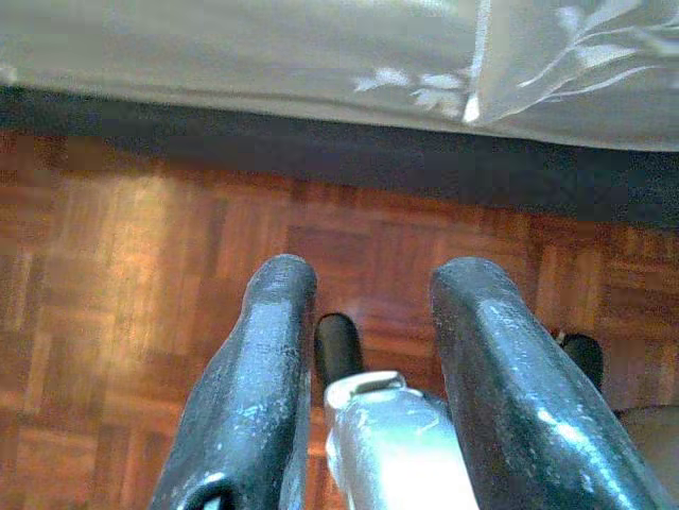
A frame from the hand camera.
Question: The point at 36,486 is less than 10 inches from camera, true? Write 1 for yes and 0 for no.
Answer: 0

Question: So how far away from us is the point at 336,336 in this picture? No need to be exact.
Answer: 26 inches

Question: Which is the more faraway one, the point at 574,241 or the point at 238,20?
Answer: The point at 574,241

